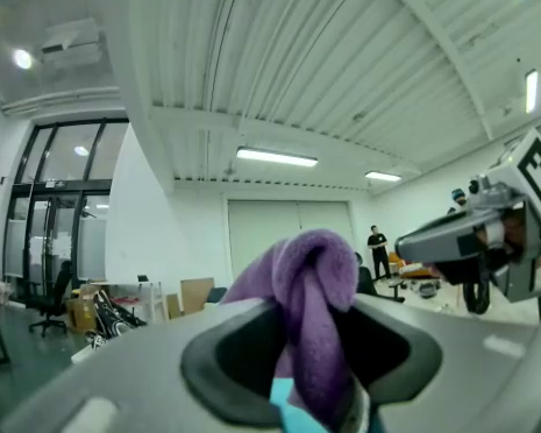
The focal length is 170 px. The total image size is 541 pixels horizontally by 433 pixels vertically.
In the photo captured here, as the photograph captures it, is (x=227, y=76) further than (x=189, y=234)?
No

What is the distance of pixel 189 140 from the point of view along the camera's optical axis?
2.369 metres

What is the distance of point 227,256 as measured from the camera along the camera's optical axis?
3.495 m

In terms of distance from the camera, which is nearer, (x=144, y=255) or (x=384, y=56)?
(x=384, y=56)

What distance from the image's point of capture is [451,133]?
2021 millimetres

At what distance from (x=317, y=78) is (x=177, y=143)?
2.080 meters

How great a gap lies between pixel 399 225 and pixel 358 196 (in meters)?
1.608

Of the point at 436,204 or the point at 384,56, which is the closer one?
the point at 384,56

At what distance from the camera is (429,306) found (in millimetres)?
1899

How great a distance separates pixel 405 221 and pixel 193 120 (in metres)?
5.307

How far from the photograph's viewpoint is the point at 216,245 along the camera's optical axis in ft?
11.473

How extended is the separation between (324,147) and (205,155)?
1885 mm

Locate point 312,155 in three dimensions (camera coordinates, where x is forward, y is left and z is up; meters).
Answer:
(3.000, -0.738, 1.114)

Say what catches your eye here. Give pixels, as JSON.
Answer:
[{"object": "ribbed white ceiling", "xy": [307, 41]}]

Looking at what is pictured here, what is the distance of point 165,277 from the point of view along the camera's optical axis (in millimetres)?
3025

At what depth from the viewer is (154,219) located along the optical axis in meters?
3.203

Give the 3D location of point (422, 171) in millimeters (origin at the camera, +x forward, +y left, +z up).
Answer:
(3347, -3824, 1139)

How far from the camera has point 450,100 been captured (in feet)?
4.468
